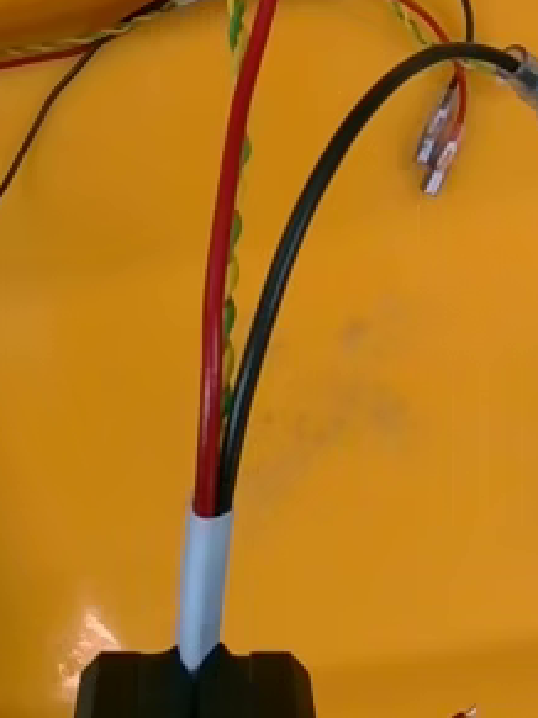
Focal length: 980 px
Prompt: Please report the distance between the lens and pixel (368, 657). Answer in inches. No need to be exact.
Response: 13 inches.

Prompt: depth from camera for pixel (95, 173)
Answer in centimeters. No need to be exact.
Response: 28 centimeters.

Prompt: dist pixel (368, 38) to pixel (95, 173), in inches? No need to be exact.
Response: 3 inches.

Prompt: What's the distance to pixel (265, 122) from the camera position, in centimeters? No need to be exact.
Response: 27 centimeters.

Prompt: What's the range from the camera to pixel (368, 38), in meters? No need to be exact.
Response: 0.26 meters.

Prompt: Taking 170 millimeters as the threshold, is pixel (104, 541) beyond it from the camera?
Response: Yes.

